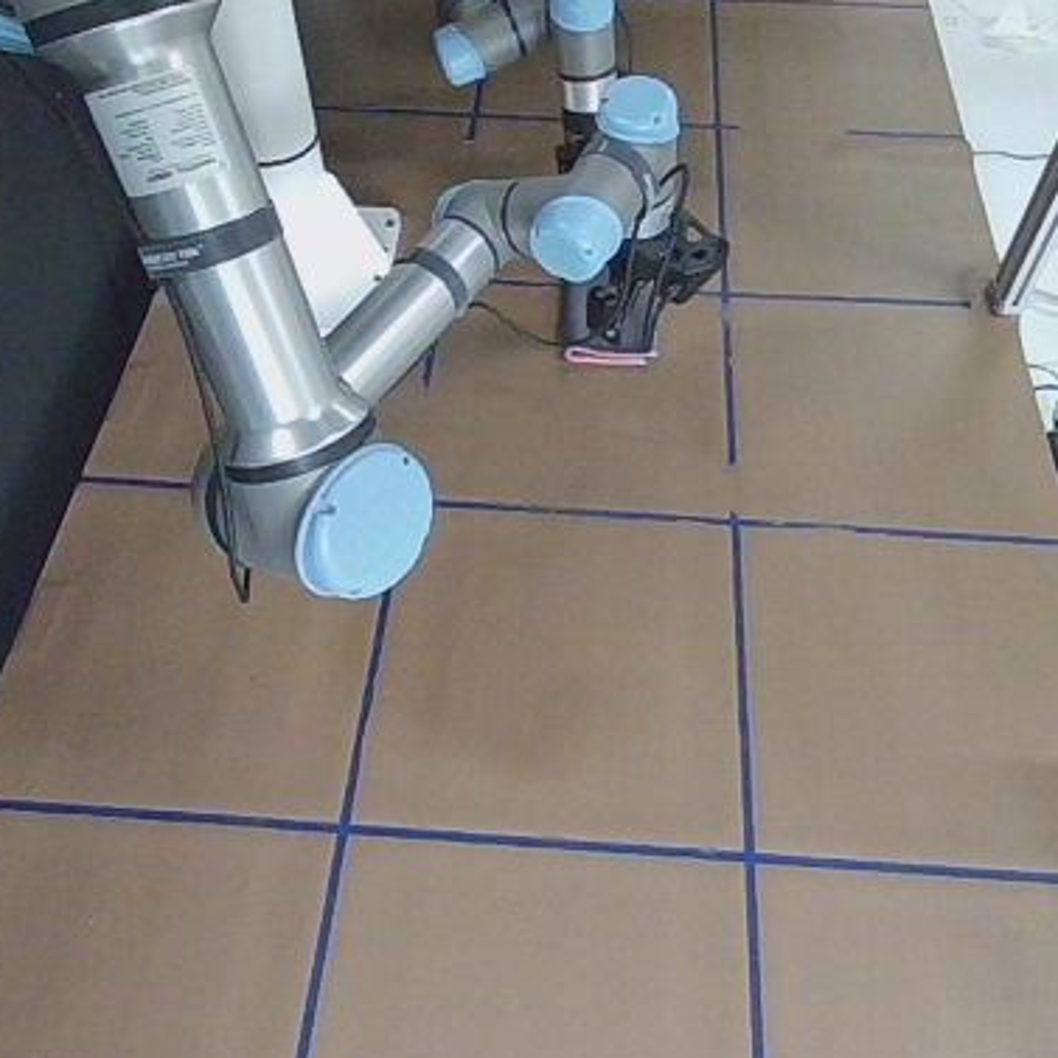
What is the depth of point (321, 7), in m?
1.893
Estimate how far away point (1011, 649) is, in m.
1.138
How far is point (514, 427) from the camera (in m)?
1.316
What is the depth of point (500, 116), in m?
1.701
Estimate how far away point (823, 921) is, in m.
0.971
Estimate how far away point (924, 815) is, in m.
1.031
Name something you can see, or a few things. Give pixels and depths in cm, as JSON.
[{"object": "pink towel", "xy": [579, 355], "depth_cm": 137.8}, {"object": "crumpled white tissue", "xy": [1011, 32], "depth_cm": 203.7}]
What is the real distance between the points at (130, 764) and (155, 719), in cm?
5.2
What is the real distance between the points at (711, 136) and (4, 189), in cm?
105.1
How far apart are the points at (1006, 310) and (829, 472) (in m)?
0.386
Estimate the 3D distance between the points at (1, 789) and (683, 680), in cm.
70.7
